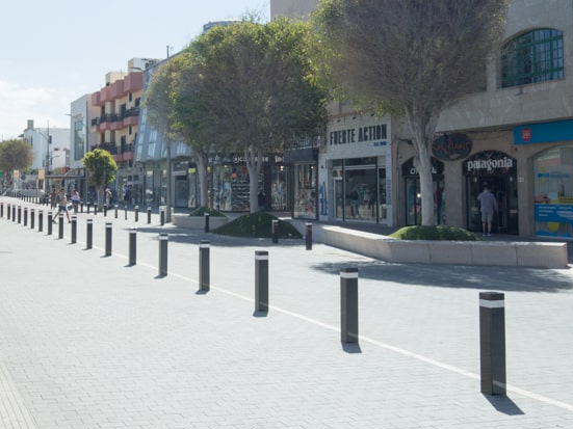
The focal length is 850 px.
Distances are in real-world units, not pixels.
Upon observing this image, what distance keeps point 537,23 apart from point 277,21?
1179 centimetres

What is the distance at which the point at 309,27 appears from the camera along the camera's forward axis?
3390 centimetres

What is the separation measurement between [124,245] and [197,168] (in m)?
31.5

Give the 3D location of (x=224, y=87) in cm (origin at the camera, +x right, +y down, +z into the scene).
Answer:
(-263, -521, 3441)

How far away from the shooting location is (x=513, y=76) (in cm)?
2866

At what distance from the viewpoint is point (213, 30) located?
3509 centimetres

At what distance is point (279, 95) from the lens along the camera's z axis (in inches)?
1366

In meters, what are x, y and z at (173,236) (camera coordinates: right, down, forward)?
(-4.22, 0.78, 30.79)

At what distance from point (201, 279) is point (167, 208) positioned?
29588 mm

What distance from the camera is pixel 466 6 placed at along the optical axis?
2252 centimetres

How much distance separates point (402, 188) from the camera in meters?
35.1

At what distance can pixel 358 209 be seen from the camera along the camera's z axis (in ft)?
129

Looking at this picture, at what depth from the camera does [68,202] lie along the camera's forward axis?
73.6 m

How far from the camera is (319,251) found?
23.8m

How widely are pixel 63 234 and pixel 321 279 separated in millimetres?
16078

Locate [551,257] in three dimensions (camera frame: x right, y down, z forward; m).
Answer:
(5.56, 0.88, 19.01)

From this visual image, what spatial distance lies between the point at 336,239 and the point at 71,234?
9529 millimetres
